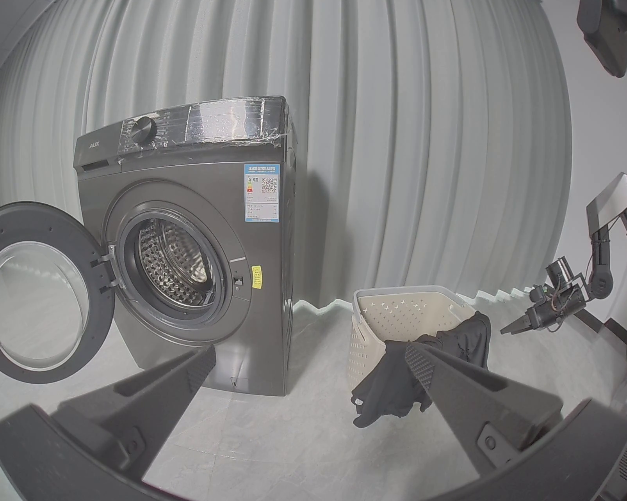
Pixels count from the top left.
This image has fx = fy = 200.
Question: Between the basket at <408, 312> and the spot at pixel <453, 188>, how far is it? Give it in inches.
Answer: approximately 28.1 inches

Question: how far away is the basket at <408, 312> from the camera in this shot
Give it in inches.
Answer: approximately 27.8 inches

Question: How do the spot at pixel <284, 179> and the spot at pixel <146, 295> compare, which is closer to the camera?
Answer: the spot at pixel <284, 179>

